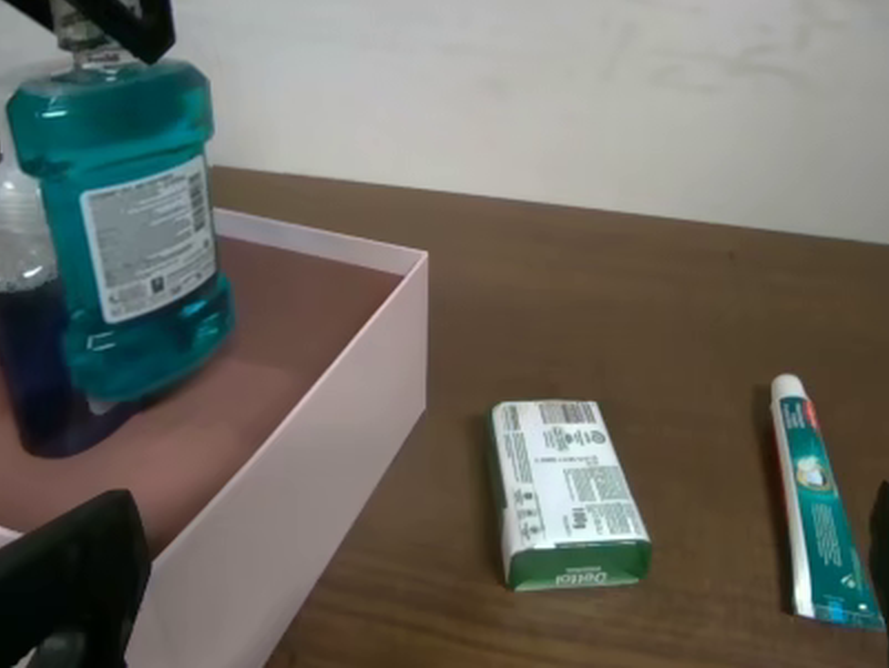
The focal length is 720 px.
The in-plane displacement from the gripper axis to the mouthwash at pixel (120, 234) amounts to 14.1 cm left and 3.0 cm down.
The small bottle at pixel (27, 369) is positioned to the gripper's left.
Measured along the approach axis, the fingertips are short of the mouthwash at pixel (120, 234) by 17.8 cm.
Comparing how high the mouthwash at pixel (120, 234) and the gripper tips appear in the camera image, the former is higher.
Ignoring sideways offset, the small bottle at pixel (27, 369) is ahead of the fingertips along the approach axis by 18.7 cm.
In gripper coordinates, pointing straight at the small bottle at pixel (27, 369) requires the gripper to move down.
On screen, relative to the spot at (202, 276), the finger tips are lower.
